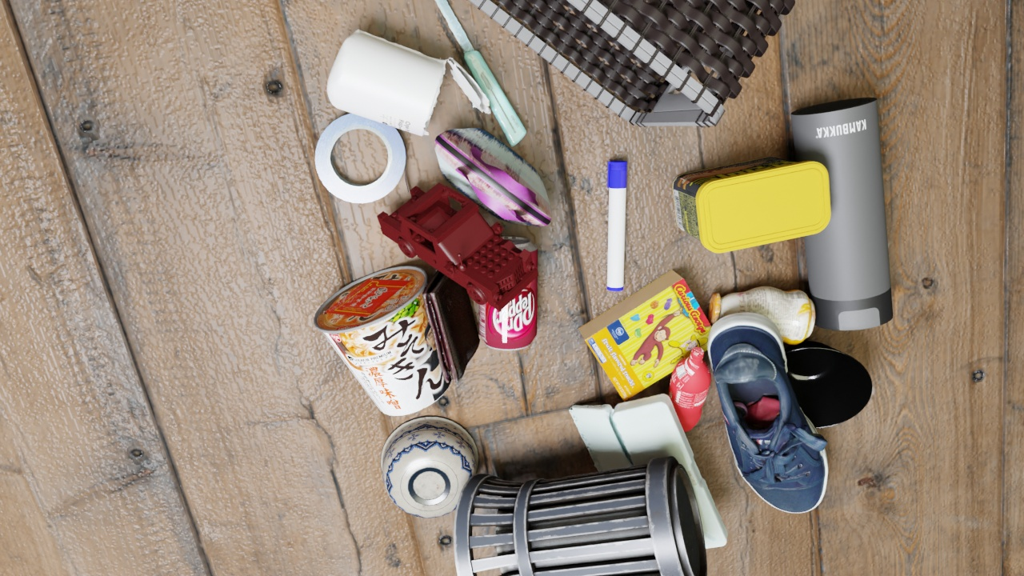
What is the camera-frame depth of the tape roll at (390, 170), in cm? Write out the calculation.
Edges: (314, 158), (406, 158)
True span parallel to the image plane ~ 9.5 cm
Span in the image = 406 - 314 = 92 px
Focal length ~ 730 px
Depth = focal length * true span / span in the image = 730 * 9.5 / 92 = 75.4 cm
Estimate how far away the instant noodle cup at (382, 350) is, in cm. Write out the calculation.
Edges: (355, 280), (443, 394)
True span parallel to the image plane ~ 15.1 cm
Span in the image = sqrt((443 - 355)**2 + (394 - 280)**2) = 144 px
Depth = focal length * true span / span in the image = 730 * 15.1 / 144 = 76.5 cm
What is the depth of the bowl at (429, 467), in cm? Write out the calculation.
Edges: (428, 416), (428, 518)
True span parallel to the image plane ~ 11.6 cm
Span in the image = 518 - 416 = 102 px
Depth = focal length * true span / span in the image = 730 * 11.6 / 102 = 83.0 cm
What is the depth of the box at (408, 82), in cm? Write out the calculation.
Edges: (333, 62), (490, 112)
True span parallel to the image plane ~ 16.1 cm
Span in the image = sqrt((490 - 333)**2 + (112 - 62)**2) = 165 px
Depth = focal length * true span / span in the image = 730 * 16.1 / 165 = 71.2 cm
